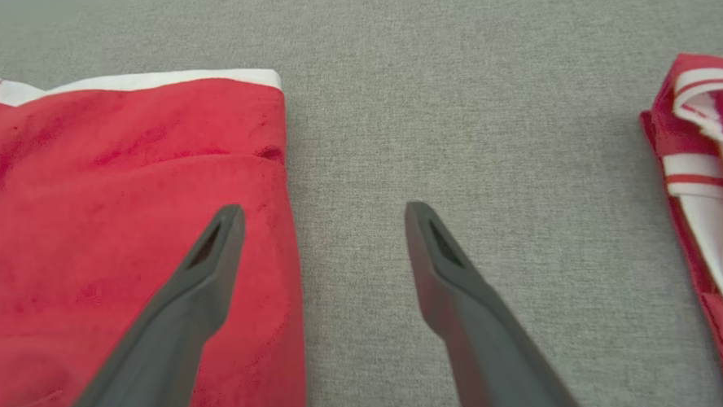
Question: How far into the scene is the surface at [409, 142], counting from the camera in m? Digits only.
Answer: 0.217

Question: How far into the scene is the surface at [549, 247], counting from the camera in m? Digits only.
Answer: 0.191

Question: How far into the scene is the surface at [573, 169], counting from the camera in m? Digits only.
Answer: 0.206

Question: How far into the scene is the surface at [28, 37], counting from the camera in m? Digits only.
Answer: 0.295

Question: How far into the scene is the surface at [435, 404], counting from the camera in m? Digits only.
Answer: 0.169

Question: How far into the scene is the surface at [565, 39], counting from the camera in m? Digits only.
Answer: 0.243

Question: How far away from the viewer does the surface at [426, 44] sit in m? Digits only.
Answer: 0.249

Question: The surface at [28, 37] to the surface at [426, 44], how far in m? Digits only.
Answer: 0.326

